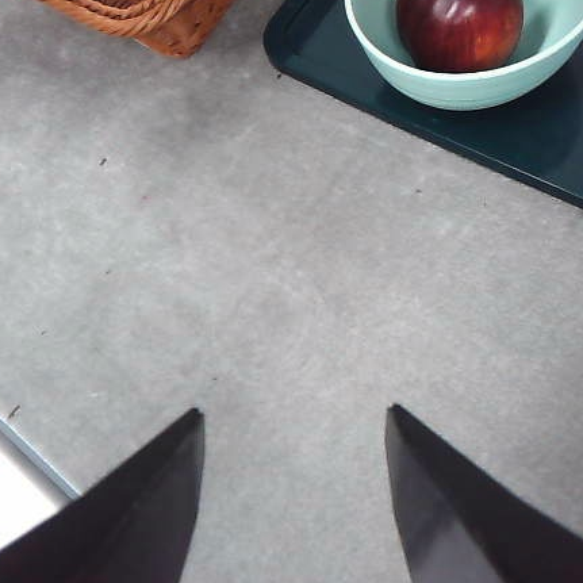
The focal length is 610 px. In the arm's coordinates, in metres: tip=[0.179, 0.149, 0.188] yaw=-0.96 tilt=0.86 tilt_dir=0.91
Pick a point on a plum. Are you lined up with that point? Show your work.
Plum: at (457, 14)
Going straight down, the gripper lands at: (409, 505)
Gap right in the image ≈ 0.045 m
Gap up in the image ≈ 0.208 m
Image right, in the arm's axes = (cos(yaw), sin(yaw)) = (cos(-0.96), sin(-0.96)) = (0.574, -0.819)
Image up, in the arm's axes = (-sin(yaw), cos(yaw)) = (0.819, 0.574)
Move = gap right * image right + gap up * image up = 0.045 * (0.574, -0.819) + 0.208 * (0.819, 0.574) = (0.196, 0.083) m
New position = tip + move = (0.179, 0.149) + (0.196, 0.083) = (0.375, 0.232) m
Length of the move = sqrt(0.196^2 + 0.083^2) = 0.213 m
Lined up (within 0.02 m)? 0.213 >= 0.02, so no
